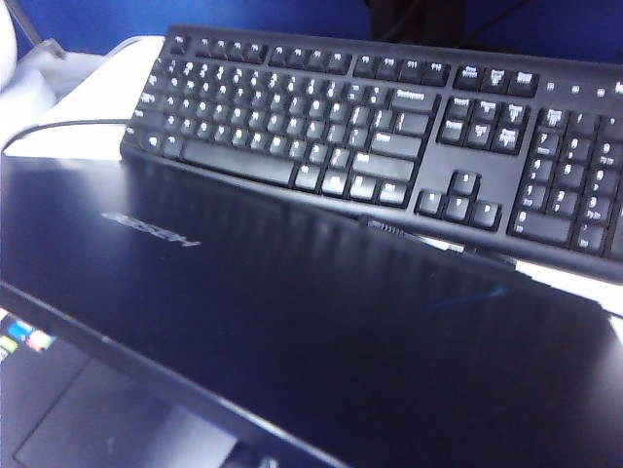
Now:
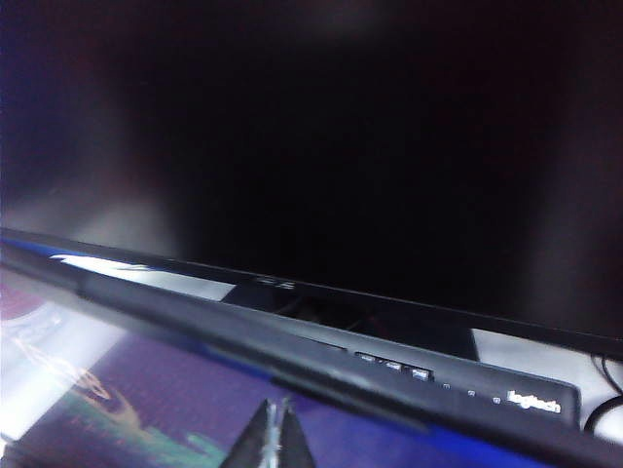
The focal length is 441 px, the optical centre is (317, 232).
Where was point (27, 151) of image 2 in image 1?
out of view
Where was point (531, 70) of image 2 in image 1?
out of view
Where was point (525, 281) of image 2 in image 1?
out of view
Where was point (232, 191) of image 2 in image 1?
out of view
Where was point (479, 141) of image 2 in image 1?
out of view
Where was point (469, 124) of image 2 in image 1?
out of view
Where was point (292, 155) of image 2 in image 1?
out of view
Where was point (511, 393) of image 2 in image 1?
[615, 86]
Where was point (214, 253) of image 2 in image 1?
out of view
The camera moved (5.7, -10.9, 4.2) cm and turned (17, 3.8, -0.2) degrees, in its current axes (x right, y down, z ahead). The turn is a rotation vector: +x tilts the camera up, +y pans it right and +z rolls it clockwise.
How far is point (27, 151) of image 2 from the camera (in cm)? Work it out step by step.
In image 1: out of view, so can't triangulate
Depth by eye: about 30.1 cm
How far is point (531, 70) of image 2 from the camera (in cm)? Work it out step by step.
In image 1: out of view, so can't triangulate
Depth by eye: about 16.1 cm
